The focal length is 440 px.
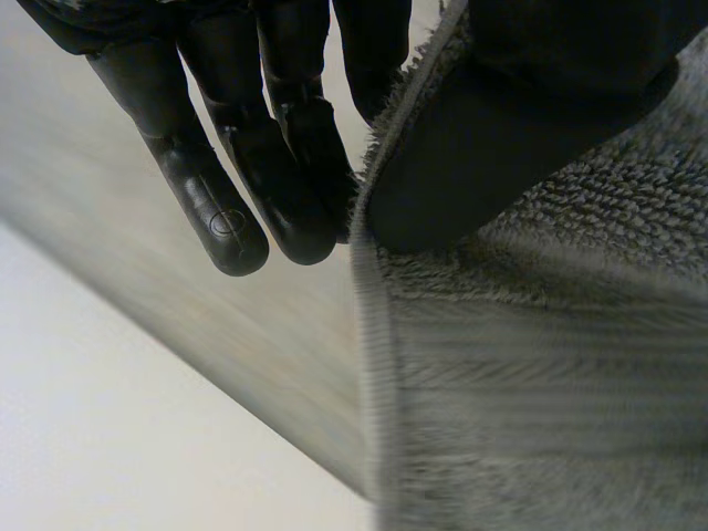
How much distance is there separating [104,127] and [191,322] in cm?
29.7

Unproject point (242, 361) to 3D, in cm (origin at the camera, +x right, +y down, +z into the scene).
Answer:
(-15.3, 12.6, 59.2)

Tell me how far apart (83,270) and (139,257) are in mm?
84

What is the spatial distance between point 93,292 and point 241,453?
0.300m

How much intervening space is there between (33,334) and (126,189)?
0.222 m

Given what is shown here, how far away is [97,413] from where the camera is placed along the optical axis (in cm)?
53.2

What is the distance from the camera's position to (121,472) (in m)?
0.507

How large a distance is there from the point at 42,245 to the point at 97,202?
9.9cm

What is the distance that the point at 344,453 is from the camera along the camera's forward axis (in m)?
0.591

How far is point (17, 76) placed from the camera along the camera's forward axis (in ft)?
1.990

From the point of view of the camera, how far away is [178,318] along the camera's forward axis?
0.595m

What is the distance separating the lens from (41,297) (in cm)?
57.4

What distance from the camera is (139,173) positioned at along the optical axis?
59.7 cm

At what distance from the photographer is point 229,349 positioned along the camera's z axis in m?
0.592

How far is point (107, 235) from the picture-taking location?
1.971 feet

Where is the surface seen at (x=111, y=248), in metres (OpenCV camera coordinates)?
(-0.339, -0.029, 0.601)

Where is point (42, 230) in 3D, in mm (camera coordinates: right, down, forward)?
(-441, -54, 607)

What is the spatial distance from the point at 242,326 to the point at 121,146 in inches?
11.92
